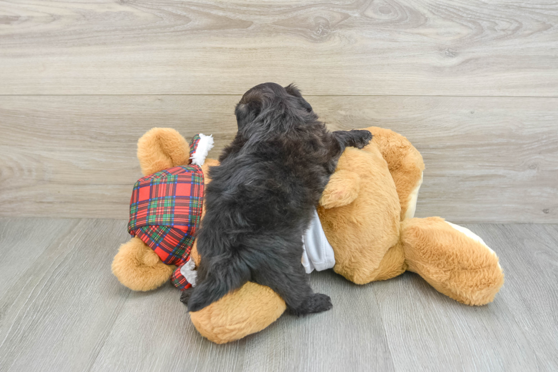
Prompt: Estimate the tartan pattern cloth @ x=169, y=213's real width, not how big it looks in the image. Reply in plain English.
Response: From the image, the width of the tartan pattern cloth @ x=169, y=213 is estimated at 0.09 m.

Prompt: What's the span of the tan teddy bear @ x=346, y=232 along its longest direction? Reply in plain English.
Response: The true length of the tan teddy bear @ x=346, y=232, not its pixel size, is 0.42 m.

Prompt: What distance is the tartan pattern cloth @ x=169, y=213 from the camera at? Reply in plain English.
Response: The distance between the lens and the tartan pattern cloth @ x=169, y=213 is 0.55 m.

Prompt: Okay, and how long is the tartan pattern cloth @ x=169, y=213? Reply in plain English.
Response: The longest side of the tartan pattern cloth @ x=169, y=213 is approximately 0.18 m.

